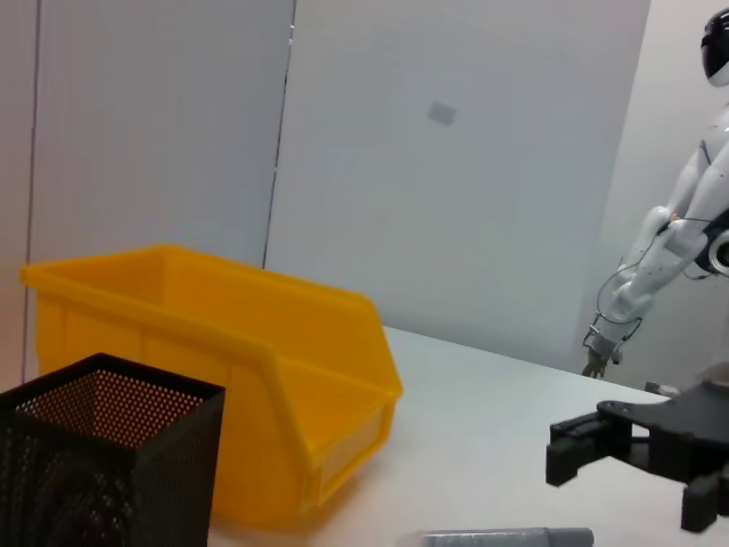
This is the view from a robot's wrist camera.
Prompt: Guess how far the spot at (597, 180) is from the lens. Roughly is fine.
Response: 80 centimetres or so.

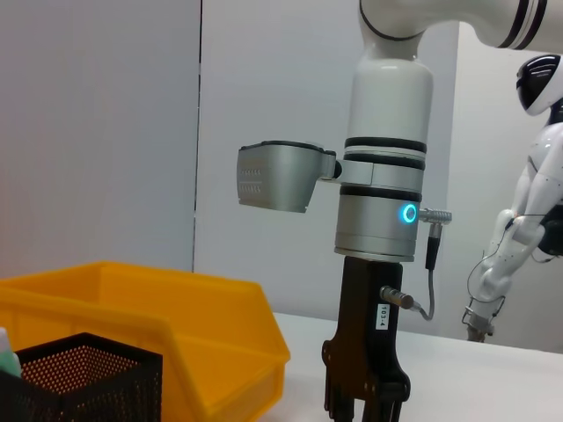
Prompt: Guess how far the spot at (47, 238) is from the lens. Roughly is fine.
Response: 59 centimetres or so.

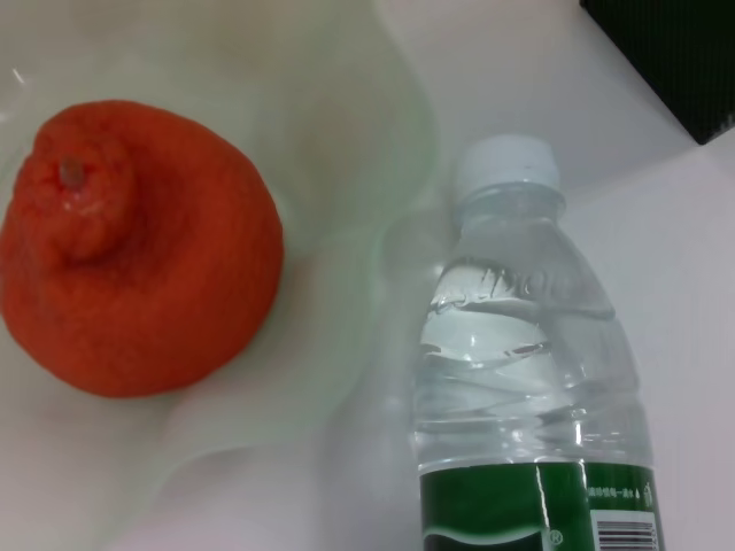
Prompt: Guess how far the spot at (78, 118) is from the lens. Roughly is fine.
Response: 20 centimetres or so.

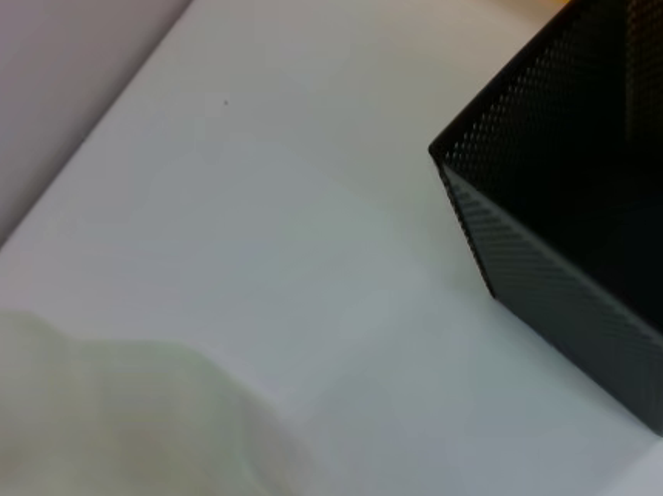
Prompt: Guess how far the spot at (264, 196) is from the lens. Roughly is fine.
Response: 36 centimetres or so.

